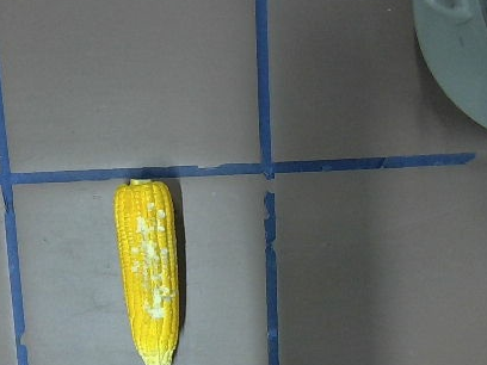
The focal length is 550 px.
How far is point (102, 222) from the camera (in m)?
0.506
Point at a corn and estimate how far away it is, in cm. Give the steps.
Location: (145, 223)
Edges: (123, 282), (177, 278)
Size in the image = sqrt((177 - 123)^2 + (282 - 278)^2) = 54 px
Physical size: about 4.6 cm
Depth = focal length * physical size / size in the image = 550 * 4.6 / 54 = 46.9 cm
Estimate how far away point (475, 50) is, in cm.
38.6
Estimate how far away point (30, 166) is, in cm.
49.9
